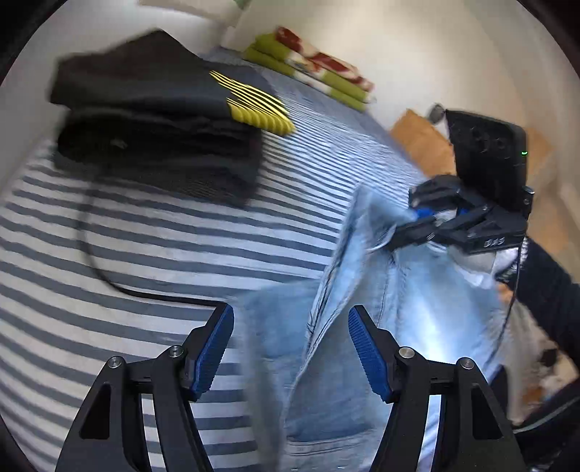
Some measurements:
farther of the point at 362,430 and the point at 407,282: point at 407,282
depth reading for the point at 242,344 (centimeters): 17.1
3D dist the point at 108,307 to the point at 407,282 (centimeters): 33.9
